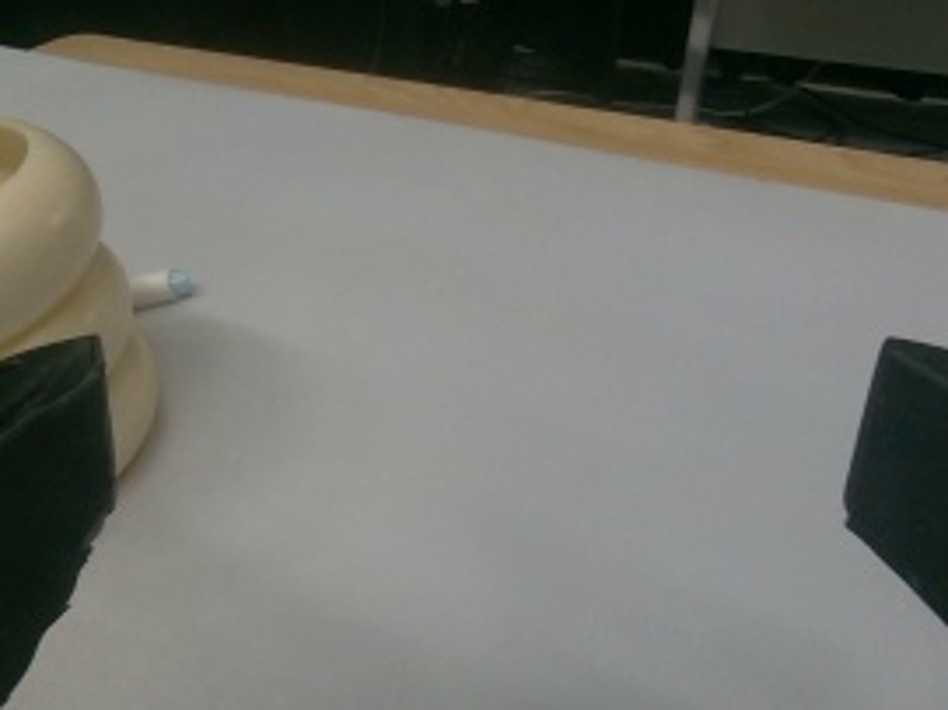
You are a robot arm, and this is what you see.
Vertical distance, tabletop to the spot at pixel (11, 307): 0.078 m.
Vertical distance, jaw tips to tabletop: 0.105 m.
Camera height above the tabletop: 0.180 m.
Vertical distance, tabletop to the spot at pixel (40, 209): 0.093 m.
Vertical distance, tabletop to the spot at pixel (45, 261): 0.083 m.
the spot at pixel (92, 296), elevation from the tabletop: 0.064 m.
